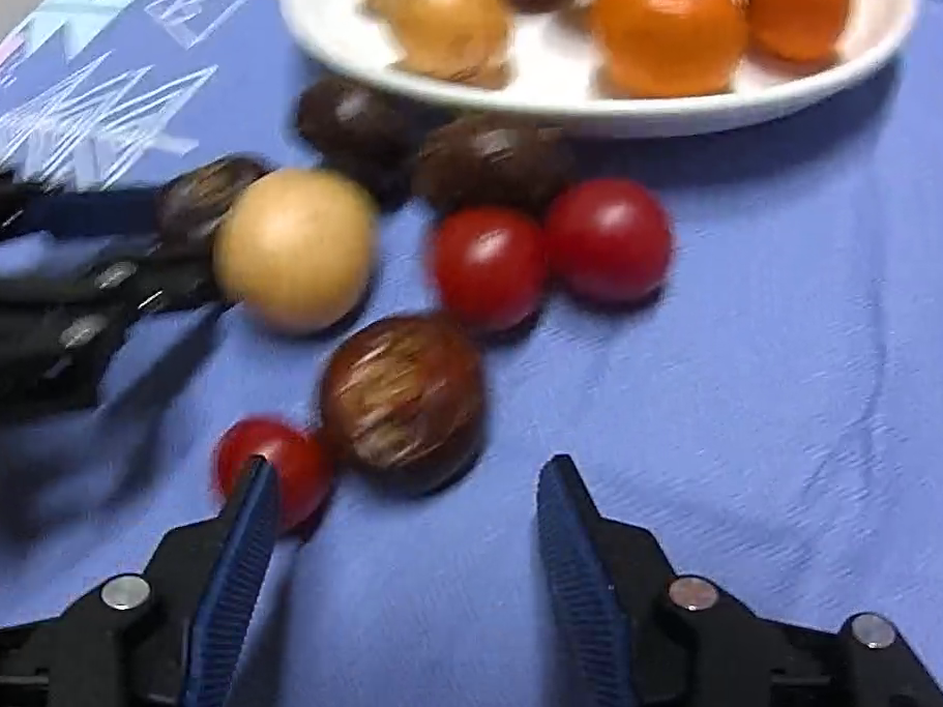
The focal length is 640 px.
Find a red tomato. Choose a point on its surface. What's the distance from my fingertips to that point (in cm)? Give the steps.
Where the fingertips would meet: pixel (409, 490), depth ≈ 12.9 cm
Red tomato: pixel (607, 228), depth ≈ 14.1 cm
Ahead = object depth − fingertip depth = 14.1 − 12.9 = 1.2 cm
Right of the fingertips ≈ 4.6 cm
Down from the fingertips ≈ -5.7 cm
Distance = √(ahead² + right² + down²) = √(1.2² + 4.6² + (-5.7)²) = 7.4 cm
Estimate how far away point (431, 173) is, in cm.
15.8
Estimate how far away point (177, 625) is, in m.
0.069
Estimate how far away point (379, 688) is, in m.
0.120
